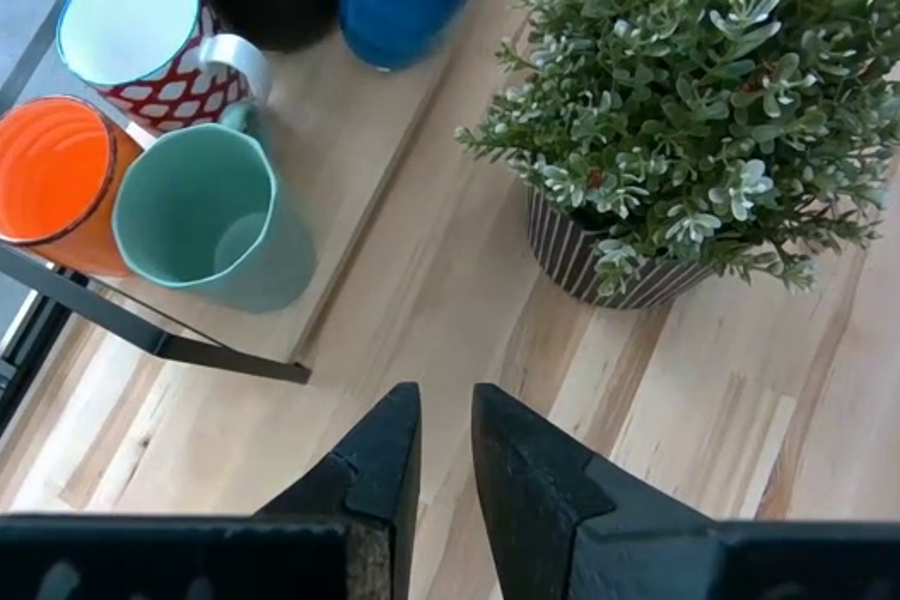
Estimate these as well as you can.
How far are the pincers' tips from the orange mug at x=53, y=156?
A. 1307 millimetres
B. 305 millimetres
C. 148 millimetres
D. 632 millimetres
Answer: B
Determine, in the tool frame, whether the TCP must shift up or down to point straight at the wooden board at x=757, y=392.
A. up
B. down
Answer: B
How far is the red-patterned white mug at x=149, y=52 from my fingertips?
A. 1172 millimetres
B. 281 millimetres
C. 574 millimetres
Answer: B
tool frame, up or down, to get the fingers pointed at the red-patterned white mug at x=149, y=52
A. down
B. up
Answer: B
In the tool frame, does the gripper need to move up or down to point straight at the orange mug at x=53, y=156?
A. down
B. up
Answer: B
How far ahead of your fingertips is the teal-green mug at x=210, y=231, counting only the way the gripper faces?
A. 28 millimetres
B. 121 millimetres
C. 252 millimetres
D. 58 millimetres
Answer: C
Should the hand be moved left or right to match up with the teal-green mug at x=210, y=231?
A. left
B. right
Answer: A
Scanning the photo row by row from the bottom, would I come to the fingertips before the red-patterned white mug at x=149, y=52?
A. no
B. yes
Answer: B
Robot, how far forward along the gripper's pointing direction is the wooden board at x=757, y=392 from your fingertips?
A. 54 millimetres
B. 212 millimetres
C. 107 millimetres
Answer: B
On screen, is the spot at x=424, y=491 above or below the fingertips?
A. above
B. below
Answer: B
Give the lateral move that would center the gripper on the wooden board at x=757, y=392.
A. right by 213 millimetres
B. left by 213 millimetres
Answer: A
